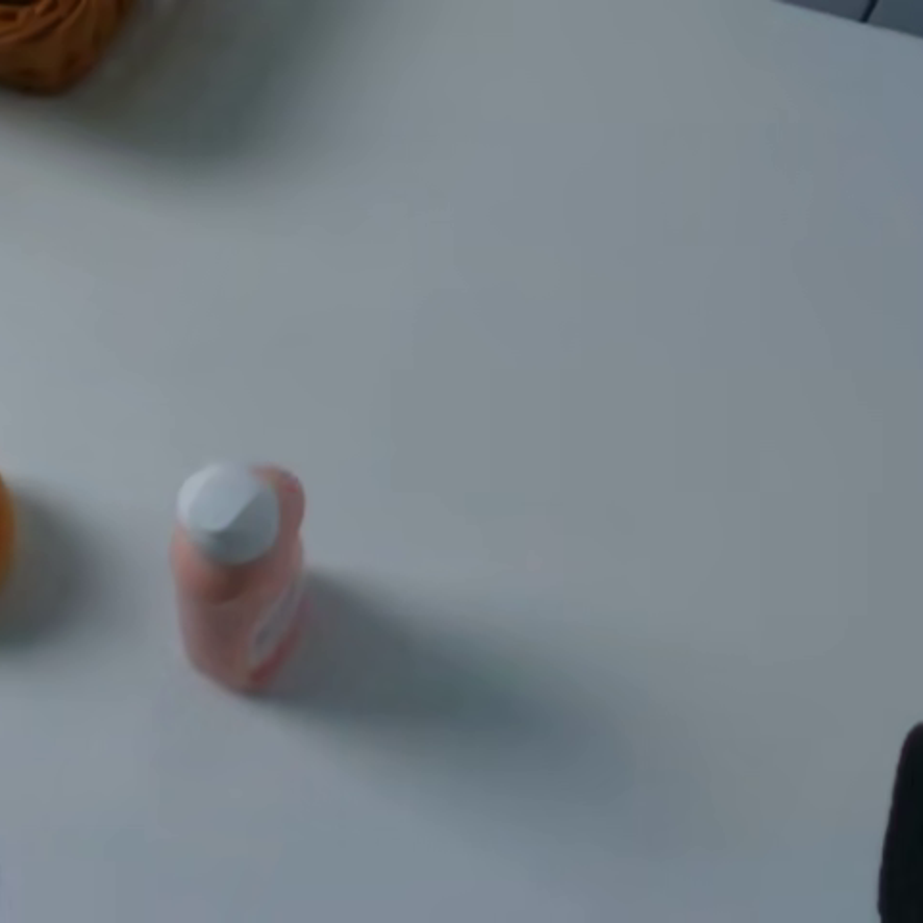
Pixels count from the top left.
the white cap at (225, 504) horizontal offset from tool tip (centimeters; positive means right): -4.6
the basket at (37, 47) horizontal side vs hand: left
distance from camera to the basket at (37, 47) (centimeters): 46.3
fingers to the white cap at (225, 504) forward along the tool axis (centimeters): 17.8
